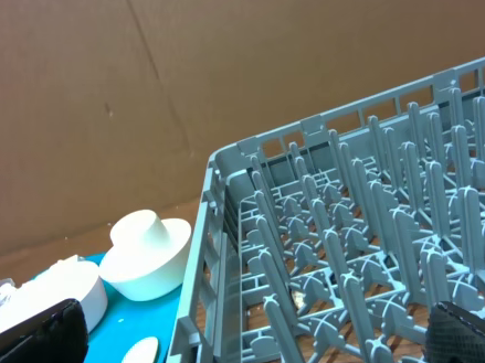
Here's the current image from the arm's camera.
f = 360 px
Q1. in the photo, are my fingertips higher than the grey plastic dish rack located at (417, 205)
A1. no

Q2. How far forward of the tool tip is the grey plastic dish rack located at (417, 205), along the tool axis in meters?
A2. 0.268

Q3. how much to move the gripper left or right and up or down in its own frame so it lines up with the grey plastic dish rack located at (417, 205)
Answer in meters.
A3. right by 0.170 and down by 0.104

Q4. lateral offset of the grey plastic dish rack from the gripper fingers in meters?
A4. right by 0.170

